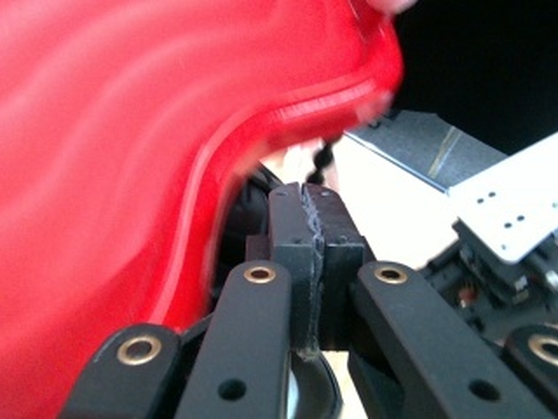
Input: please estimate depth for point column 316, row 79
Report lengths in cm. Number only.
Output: 19.5
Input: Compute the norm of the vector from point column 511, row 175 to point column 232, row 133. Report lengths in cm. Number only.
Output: 16.3
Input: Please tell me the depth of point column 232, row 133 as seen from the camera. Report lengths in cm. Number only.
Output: 15.0
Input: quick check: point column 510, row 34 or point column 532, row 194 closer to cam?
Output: point column 532, row 194
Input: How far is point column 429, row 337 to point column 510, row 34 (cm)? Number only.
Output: 124.3
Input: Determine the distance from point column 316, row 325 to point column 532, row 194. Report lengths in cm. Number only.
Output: 17.8
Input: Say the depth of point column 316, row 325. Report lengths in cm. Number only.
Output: 8.7
